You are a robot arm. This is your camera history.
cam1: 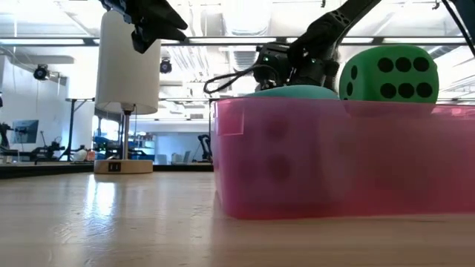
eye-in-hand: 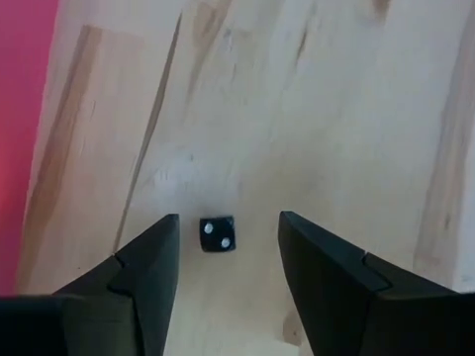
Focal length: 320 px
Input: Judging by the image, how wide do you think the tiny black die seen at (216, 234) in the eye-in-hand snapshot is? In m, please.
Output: 0.013 metres.
